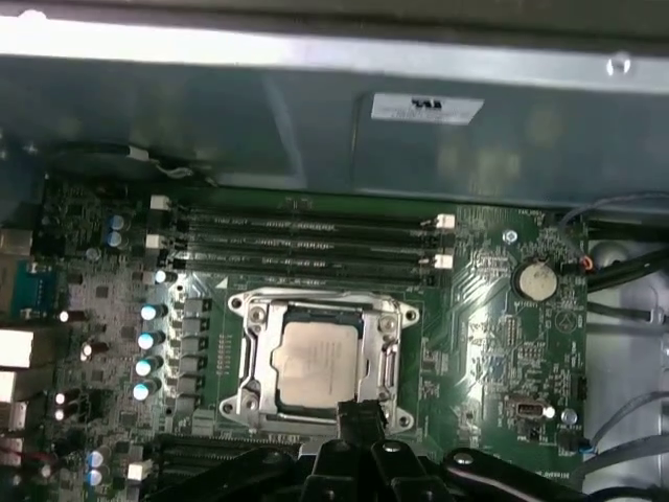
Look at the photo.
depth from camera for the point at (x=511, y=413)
22.0 centimetres
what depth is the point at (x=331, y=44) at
8.0 centimetres
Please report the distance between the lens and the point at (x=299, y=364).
21.5 centimetres
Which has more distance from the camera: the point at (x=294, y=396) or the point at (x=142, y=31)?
the point at (x=294, y=396)
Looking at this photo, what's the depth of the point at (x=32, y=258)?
22.2 centimetres
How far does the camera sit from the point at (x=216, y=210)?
22.7 centimetres
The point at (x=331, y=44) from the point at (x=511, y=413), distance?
21.1 centimetres
